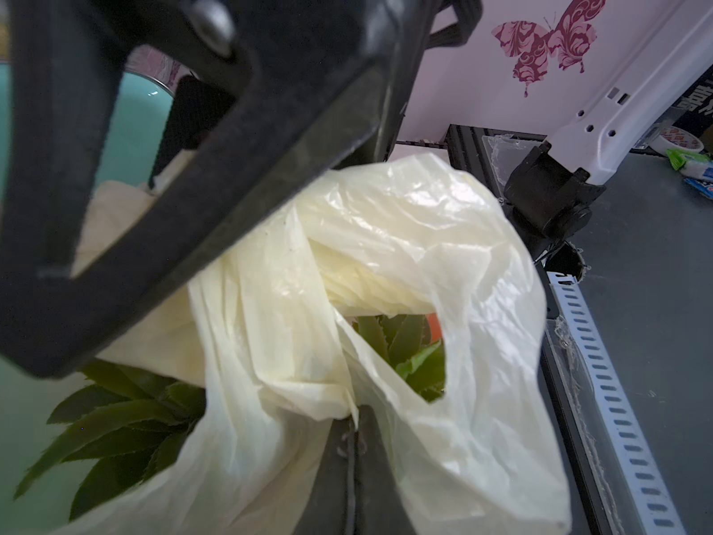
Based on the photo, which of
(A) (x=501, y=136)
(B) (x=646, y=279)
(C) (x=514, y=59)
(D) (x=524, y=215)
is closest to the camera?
(D) (x=524, y=215)

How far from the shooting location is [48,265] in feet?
0.17

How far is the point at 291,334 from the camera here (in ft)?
0.24

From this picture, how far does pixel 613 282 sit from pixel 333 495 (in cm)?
51.4

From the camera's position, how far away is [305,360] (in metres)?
0.08

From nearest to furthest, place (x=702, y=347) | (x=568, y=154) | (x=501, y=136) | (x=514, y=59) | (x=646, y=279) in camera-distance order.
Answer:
(x=568, y=154)
(x=702, y=347)
(x=646, y=279)
(x=514, y=59)
(x=501, y=136)

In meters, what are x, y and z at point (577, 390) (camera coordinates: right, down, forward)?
(0.243, 0.126, 0.338)

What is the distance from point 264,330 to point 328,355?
0.056ft

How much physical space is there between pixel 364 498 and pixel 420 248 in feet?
0.17

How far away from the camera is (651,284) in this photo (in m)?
0.43

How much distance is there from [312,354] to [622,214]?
2.083 ft

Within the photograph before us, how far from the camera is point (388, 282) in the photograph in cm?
7.6

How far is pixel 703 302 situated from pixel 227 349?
24.15 inches

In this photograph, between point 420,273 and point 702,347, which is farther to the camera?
point 702,347

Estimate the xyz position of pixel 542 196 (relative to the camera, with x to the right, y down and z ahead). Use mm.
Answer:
(202, -73, 326)

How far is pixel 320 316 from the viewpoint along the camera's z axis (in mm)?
74

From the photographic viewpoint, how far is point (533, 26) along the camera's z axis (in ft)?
1.61

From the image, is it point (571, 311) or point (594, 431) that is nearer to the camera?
point (594, 431)

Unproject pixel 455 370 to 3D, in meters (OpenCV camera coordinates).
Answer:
(0.024, 0.023, 0.075)

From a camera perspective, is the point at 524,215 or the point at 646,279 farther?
the point at 646,279

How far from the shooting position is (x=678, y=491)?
0.29 metres

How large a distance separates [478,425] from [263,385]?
5.3 centimetres

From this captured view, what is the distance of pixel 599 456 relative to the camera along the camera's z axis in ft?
1.00
